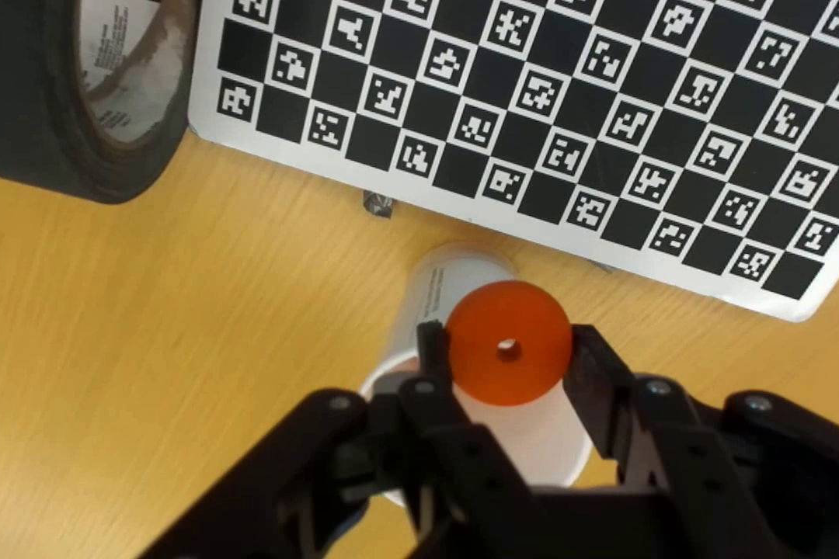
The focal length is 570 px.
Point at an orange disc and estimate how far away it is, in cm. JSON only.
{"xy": [507, 323], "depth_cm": 15.8}
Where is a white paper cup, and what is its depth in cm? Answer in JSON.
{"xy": [538, 429], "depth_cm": 23.1}
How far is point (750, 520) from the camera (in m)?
0.079
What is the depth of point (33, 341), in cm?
33.6
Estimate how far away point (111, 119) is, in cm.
21.5
